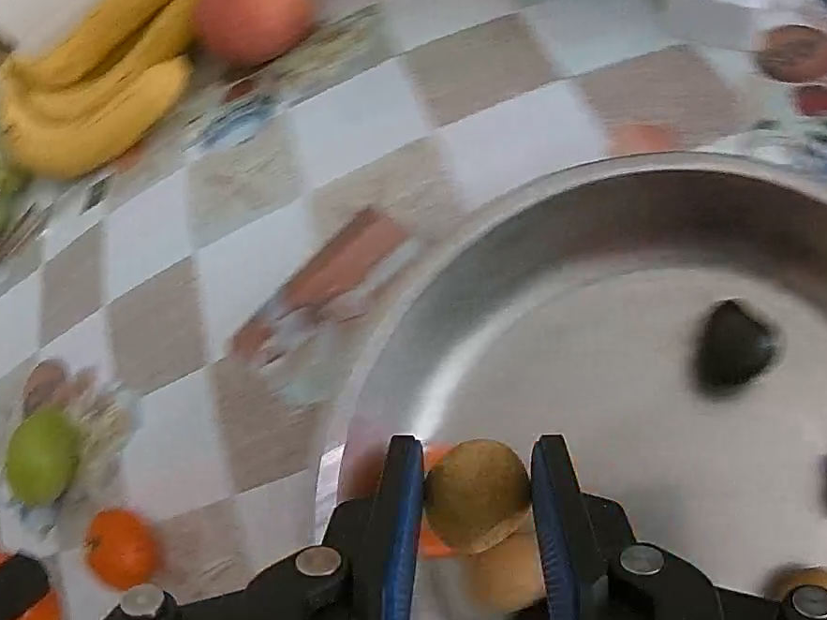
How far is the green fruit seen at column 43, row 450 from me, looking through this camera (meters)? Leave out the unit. 0.223
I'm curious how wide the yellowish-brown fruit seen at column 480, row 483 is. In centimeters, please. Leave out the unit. 2.6
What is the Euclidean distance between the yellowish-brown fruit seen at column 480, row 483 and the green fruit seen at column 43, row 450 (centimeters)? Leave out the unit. 24.1
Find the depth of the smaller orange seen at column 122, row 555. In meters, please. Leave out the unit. 0.192
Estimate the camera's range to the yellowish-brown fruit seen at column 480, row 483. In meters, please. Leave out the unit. 0.120
